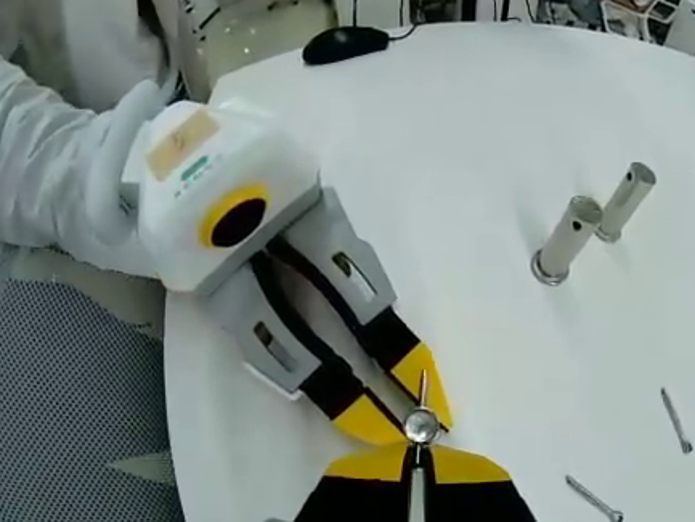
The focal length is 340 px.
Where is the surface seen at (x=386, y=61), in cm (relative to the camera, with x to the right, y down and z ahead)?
(3.6, -24.2, 35.7)

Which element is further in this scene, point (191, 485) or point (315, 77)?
point (315, 77)

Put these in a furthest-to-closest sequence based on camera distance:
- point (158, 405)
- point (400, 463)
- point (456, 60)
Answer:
point (456, 60), point (158, 405), point (400, 463)

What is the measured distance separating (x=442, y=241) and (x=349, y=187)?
0.086 meters

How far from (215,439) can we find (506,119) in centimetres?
34.6

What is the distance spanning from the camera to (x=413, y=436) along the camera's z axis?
112 mm

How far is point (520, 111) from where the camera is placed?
274 mm

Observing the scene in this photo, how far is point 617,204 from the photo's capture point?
0.552ft

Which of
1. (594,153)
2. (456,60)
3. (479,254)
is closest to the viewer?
(479,254)

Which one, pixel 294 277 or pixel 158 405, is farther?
pixel 158 405

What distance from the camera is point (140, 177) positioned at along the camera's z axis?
0.092 metres

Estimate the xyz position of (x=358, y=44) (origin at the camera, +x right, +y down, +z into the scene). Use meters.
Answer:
(0.002, -0.274, 0.364)

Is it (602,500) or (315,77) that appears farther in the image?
(315,77)

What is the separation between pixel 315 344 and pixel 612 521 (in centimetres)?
20.0

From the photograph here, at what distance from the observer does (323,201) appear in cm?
15.5

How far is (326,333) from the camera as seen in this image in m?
0.202

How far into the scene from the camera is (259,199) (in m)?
0.108

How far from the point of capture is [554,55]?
0.332 meters

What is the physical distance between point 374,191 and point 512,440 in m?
0.193

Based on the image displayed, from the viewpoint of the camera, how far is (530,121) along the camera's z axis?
266mm

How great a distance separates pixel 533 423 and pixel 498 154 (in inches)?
8.09

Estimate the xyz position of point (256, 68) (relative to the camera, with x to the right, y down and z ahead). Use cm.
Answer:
(-14.1, -27.8, 42.0)

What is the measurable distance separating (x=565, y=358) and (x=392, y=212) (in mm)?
151
